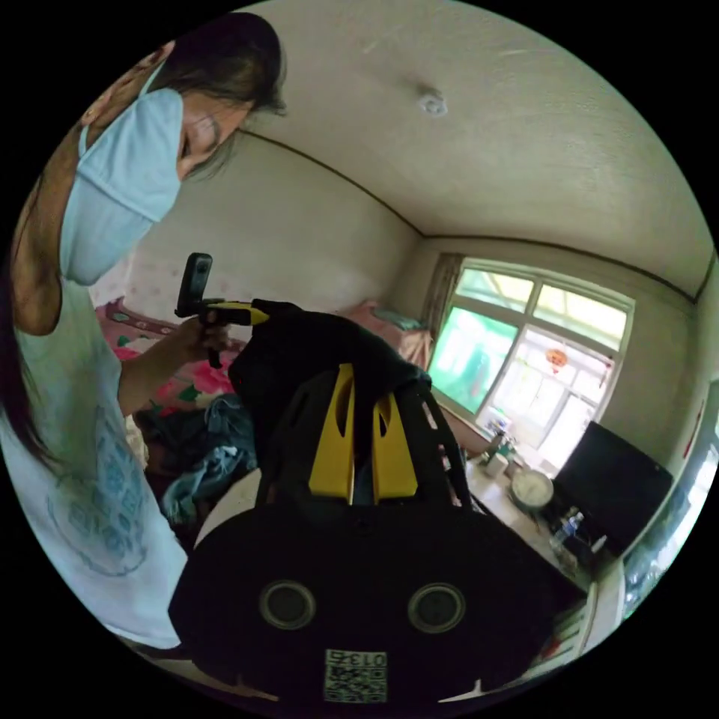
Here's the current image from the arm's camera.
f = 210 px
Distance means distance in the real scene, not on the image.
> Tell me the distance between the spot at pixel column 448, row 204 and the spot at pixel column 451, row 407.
2.18 meters
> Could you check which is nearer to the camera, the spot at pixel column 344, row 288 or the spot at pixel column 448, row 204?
the spot at pixel column 448, row 204
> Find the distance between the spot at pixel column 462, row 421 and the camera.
1.91 meters
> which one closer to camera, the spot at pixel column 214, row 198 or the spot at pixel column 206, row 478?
the spot at pixel column 206, row 478
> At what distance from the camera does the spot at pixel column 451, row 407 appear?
2.13 meters
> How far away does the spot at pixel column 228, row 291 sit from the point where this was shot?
2.00 meters
